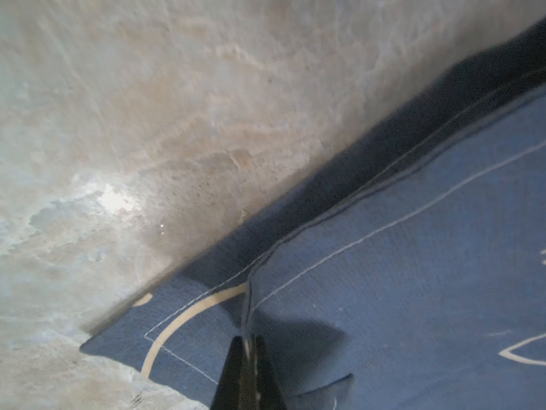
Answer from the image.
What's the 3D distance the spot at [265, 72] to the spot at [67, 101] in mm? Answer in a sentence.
I'd say 55 mm.
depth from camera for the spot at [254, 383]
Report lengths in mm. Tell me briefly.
Maybe 65 mm.
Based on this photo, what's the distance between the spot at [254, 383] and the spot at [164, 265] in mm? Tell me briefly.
Just about 49 mm.
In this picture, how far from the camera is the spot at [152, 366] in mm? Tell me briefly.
Somewhere near 105 mm.
